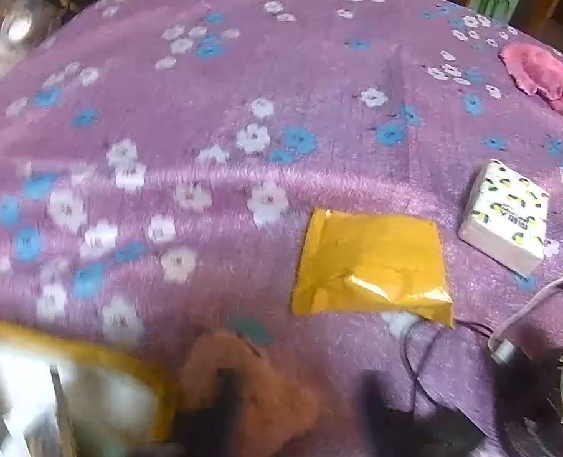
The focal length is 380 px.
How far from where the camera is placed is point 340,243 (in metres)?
0.191

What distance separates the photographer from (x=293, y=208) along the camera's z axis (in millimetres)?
216

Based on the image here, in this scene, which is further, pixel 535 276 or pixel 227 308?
pixel 535 276

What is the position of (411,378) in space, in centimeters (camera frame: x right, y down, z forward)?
(6.5, 7.3, 17.2)

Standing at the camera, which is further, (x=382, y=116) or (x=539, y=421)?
(x=382, y=116)

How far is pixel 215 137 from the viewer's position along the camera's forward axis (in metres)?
0.258

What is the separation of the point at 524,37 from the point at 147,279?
611 millimetres

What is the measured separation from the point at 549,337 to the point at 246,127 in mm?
245

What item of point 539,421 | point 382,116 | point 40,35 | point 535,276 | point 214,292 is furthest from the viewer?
point 40,35

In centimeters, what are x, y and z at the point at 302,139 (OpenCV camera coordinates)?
(1.5, -6.2, 26.3)

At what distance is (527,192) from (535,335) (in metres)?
0.098

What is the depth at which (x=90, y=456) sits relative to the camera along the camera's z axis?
0.131 metres

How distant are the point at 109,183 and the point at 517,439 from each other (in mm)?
249

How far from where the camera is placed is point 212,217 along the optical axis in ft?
0.695

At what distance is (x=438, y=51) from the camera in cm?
37.4

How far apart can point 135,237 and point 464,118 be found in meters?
0.279

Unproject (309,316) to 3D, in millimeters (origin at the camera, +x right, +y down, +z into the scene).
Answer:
(14, 44, 188)

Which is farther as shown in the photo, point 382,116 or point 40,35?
point 40,35

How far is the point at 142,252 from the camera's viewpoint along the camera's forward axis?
0.196 m

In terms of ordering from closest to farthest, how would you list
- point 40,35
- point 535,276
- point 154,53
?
point 535,276 → point 154,53 → point 40,35

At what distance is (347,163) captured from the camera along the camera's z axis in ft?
0.831

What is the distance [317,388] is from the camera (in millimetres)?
167

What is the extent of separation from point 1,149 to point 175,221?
0.553ft
